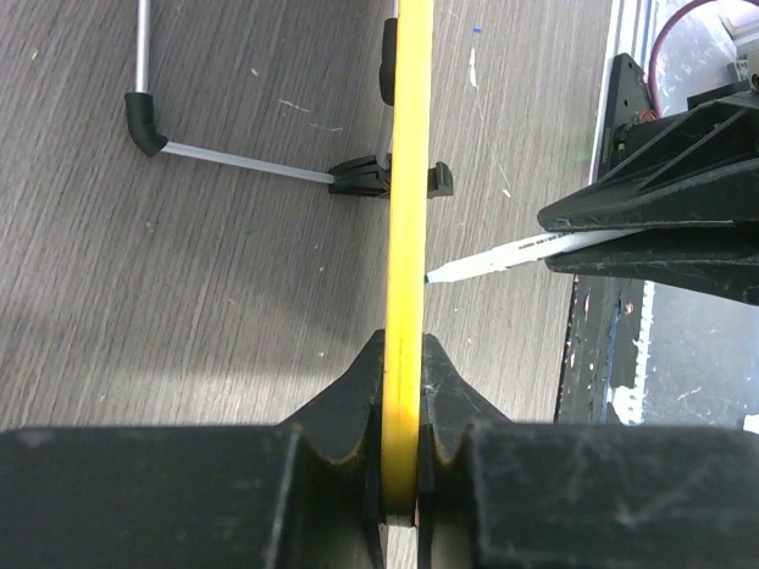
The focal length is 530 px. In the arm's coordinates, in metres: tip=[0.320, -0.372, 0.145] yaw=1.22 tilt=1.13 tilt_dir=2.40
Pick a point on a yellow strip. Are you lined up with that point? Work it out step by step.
Yellow strip: pixel (404, 300)
Spot straight below the gripper: (236, 341)
Error right in the image ≈ -0.038 m (measured parallel to the ground, though from here the point appears right of the landing spot)
Error up in the image ≈ 0.007 m
Image right, in the arm's axes = (cos(yaw), sin(yaw)) = (cos(1.22), sin(1.22)) = (0.344, 0.939)
Image up, in the arm's axes = (-sin(yaw), cos(yaw)) = (-0.939, 0.344)
Move = error right * image right + error up * image up = -0.038 * (0.344, 0.939) + 0.007 * (-0.939, 0.344) = (-0.020, -0.033) m
Target = tip + move = (0.320, -0.372) + (-0.020, -0.033) = (0.300, -0.405) m
Length of the move = sqrt((-0.020)^2 + (-0.033)^2) = 0.039 m
Lined up (within 0.02 m)? 0.039 >= 0.02, so no
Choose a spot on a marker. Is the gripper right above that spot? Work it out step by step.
Marker: pixel (526, 250)
Spot straight below the gripper: (236, 341)
Error right in the image ≈ 0.071 m
Error up in the image ≈ 0.034 m
Image right, in the arm's axes = (cos(yaw), sin(yaw)) = (cos(1.22), sin(1.22)) = (0.344, 0.939)
Image up, in the arm's axes = (-sin(yaw), cos(yaw)) = (-0.939, 0.344)
Move = error right * image right + error up * image up = 0.071 * (0.344, 0.939) + 0.034 * (-0.939, 0.344) = (-0.008, 0.078) m
Target = tip + move = (0.320, -0.372) + (-0.008, 0.078) = (0.312, -0.294) m
Length of the move = sqrt((-0.008)^2 + 0.078^2) = 0.078 m
Lined up (within 0.02 m)? 0.078 >= 0.02, so no
